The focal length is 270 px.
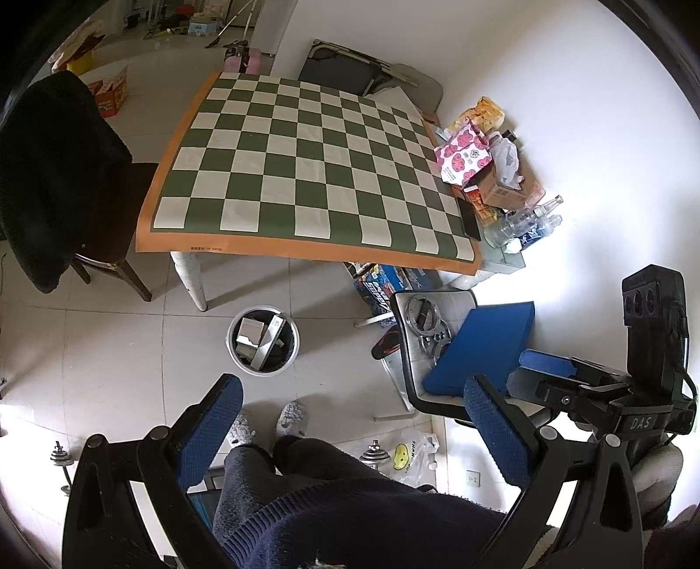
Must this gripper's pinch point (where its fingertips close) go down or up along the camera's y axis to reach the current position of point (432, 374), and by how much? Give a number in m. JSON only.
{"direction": "down", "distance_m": 0.225}

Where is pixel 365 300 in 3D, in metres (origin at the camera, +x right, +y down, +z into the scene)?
(0.074, 0.013, 1.383)

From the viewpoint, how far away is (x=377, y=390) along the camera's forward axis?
1.260m

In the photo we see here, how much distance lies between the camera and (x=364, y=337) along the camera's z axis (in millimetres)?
1324

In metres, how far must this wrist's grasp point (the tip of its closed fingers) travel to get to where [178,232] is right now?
0.457

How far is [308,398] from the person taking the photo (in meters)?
1.112

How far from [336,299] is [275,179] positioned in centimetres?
84.4

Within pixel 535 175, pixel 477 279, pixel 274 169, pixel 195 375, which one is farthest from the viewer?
pixel 477 279

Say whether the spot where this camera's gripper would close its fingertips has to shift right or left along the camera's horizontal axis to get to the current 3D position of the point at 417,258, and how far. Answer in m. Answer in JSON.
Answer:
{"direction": "right", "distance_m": 0.167}

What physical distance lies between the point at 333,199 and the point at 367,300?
0.828m

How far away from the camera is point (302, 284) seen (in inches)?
50.19

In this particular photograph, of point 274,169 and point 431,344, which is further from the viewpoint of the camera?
point 431,344

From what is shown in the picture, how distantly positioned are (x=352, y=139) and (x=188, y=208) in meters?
0.501

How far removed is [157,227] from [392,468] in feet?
4.184

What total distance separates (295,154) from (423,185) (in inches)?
15.30

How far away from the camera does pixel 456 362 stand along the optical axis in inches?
33.02

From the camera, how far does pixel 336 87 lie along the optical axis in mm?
1182

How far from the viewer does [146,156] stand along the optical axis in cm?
107.2

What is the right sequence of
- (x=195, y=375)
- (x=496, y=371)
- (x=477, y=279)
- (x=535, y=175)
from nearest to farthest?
(x=496, y=371), (x=535, y=175), (x=195, y=375), (x=477, y=279)

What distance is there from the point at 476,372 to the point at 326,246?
584 mm

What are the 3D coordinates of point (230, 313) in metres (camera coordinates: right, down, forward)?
(-0.524, 0.064, 1.087)

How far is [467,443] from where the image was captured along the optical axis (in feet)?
3.527

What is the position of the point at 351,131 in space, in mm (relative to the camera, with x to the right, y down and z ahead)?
(1, -504, 695)

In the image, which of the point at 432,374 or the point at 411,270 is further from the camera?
the point at 411,270

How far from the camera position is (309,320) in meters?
1.232

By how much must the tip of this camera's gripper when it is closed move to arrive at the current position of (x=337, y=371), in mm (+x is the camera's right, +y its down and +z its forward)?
(-63, 302, 1078)
